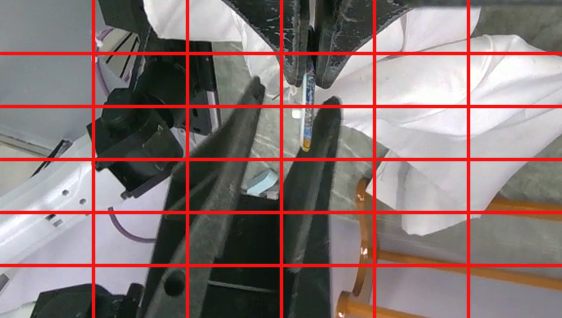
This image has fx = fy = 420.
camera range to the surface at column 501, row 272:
23in
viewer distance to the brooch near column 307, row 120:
5in
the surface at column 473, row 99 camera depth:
13in
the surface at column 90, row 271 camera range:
27in
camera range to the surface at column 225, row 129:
6in
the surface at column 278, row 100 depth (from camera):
19in
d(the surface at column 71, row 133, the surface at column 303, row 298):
26in
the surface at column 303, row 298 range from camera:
7in
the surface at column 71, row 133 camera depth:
28in
